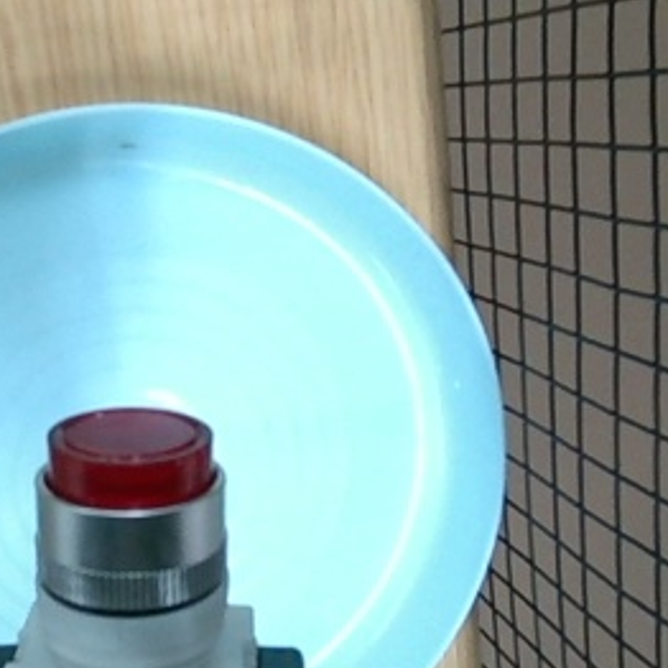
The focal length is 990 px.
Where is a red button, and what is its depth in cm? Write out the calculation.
Position in the image: (118, 457)
Edge pixels: (52, 458), (210, 458)
Size in the image = 210 - 52 = 158 px
Real size ≈ 2.1 cm
Distance = focal length * real size / size in the image = 990 * 2.1 / 158 = 13.2 cm
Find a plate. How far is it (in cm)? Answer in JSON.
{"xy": [118, 253], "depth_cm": 23.7}
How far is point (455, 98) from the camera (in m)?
0.241
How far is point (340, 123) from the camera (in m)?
0.240
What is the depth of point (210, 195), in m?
0.236
